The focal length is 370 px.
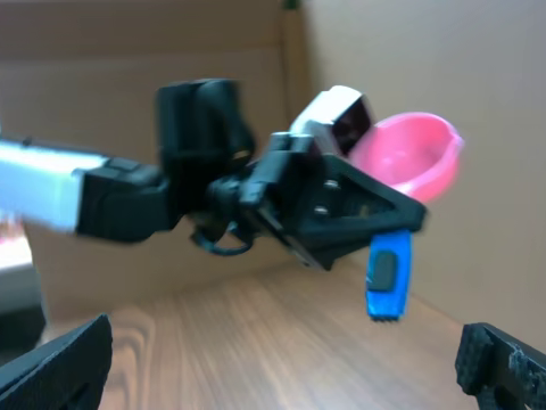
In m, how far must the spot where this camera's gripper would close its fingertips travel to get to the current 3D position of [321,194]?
0.163

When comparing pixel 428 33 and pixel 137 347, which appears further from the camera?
pixel 137 347

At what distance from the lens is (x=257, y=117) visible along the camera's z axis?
1016 mm

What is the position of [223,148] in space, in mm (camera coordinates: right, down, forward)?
(-40, -46, 303)

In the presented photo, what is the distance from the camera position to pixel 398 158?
28.6cm

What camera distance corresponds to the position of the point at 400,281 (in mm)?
211

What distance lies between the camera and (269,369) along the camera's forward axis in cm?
64.6

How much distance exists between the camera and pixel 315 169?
256 millimetres

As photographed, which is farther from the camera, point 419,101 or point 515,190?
point 419,101

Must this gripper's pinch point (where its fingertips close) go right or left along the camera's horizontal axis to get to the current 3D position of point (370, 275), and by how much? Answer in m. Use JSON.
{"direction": "right", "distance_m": 0.054}

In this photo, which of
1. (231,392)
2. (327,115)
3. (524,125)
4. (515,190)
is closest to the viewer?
(327,115)

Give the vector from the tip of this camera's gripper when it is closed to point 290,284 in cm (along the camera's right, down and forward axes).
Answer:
(4.2, 16.9, 85.5)

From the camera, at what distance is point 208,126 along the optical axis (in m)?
0.298

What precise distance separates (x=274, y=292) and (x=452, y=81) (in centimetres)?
60.7

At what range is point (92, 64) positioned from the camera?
875 mm

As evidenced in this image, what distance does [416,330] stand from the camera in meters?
0.690

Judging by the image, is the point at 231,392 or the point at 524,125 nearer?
the point at 524,125

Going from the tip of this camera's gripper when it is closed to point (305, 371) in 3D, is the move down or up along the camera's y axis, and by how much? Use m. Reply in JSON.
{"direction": "down", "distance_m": 0.250}

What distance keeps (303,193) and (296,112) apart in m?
0.833

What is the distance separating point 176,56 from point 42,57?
29.1cm

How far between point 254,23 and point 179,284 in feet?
2.352

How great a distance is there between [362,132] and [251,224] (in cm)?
11.8

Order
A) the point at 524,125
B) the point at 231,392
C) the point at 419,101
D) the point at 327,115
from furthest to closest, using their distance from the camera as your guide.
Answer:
1. the point at 419,101
2. the point at 231,392
3. the point at 524,125
4. the point at 327,115

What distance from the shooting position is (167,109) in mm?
303

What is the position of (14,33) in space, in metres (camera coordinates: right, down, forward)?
(-0.557, -0.370, 0.818)

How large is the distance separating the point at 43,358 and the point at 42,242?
3.101 ft

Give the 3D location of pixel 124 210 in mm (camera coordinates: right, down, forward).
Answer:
(-119, 4, 302)
